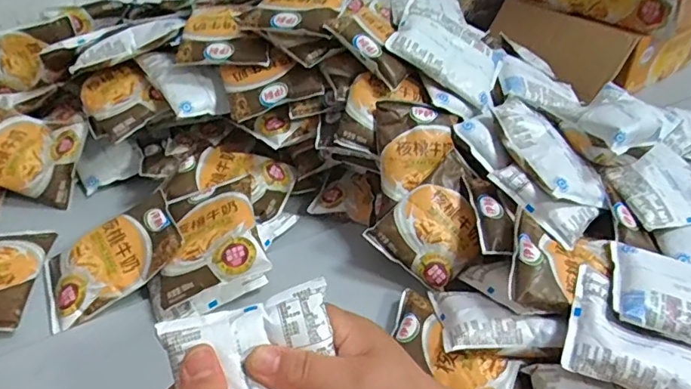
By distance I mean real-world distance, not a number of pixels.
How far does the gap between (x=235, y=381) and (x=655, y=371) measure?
0.939 feet

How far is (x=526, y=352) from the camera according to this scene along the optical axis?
40.7 cm

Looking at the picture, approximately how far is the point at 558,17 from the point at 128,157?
730mm

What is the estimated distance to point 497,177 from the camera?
48.2 cm

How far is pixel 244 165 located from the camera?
22.73 inches

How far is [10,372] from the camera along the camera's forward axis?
1.390 feet

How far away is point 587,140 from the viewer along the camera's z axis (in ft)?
1.643

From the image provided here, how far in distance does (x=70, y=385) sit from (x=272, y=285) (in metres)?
0.179

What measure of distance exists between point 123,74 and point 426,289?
1.340 feet

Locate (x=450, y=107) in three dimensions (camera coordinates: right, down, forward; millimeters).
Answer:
(109, -90, 538)

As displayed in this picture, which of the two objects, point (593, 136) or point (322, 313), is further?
point (593, 136)

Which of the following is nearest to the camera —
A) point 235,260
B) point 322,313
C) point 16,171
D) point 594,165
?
point 322,313

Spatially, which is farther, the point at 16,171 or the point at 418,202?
the point at 16,171

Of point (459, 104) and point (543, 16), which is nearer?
point (459, 104)

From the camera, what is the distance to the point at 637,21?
0.808 m

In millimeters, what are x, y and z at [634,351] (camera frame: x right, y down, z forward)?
(209, 113, 369)

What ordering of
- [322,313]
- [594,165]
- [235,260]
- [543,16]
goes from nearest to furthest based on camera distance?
[322,313], [235,260], [594,165], [543,16]

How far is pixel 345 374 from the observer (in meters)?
0.287

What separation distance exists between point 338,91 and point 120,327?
301 millimetres

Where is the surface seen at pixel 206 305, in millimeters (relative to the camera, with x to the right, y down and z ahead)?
(-123, 98, 471)

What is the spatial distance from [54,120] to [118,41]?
0.125 meters

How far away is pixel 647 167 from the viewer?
50.7cm

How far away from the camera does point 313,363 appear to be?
290 mm
